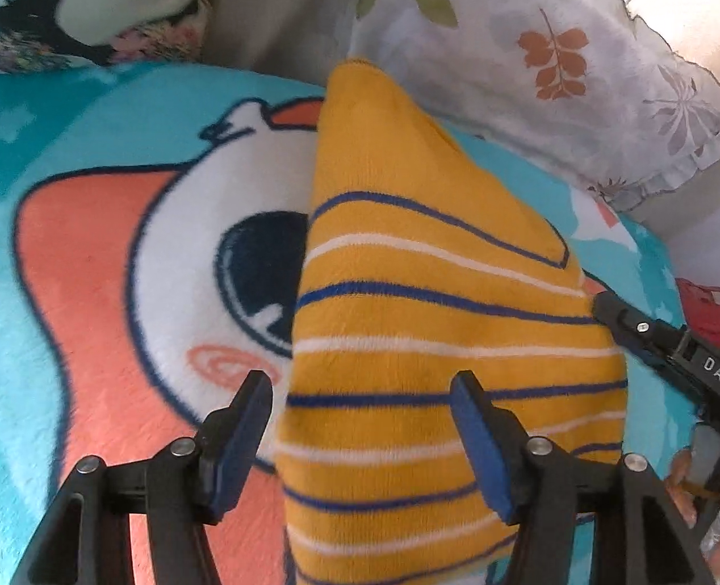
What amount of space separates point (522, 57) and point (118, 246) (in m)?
0.320

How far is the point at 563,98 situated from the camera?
239 millimetres

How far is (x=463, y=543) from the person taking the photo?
124mm

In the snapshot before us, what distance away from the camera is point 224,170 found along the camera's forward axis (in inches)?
8.14

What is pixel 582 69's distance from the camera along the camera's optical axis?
0.668 ft

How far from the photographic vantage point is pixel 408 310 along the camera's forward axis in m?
0.142

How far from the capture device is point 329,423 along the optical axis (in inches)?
4.84

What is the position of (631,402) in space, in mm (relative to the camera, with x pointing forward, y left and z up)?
(271, -284, -117)

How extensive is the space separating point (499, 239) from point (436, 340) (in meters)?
0.079

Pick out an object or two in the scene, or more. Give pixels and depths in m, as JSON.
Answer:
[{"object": "yellow garment", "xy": [422, 303], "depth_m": 0.146}, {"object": "teal cartoon blanket", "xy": [82, 274], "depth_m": 0.153}]

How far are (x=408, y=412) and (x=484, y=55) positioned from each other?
265 mm

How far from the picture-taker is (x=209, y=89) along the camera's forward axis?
23.0 cm

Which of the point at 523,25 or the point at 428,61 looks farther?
the point at 428,61

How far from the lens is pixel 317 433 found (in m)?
0.123

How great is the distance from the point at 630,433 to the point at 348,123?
37.8 centimetres

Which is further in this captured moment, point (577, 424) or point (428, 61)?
point (428, 61)

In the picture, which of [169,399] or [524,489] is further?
[169,399]

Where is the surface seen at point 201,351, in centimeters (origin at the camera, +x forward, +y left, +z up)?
(16.5, 8.1, -3.0)
